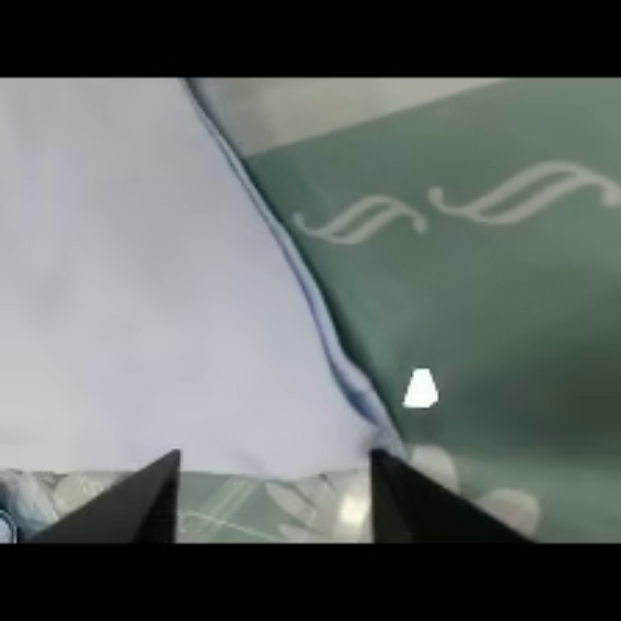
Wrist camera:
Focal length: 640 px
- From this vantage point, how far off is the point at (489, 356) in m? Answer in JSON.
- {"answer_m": 0.134}
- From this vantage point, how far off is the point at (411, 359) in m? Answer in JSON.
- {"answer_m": 0.148}
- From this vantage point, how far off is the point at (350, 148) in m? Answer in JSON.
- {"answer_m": 0.128}
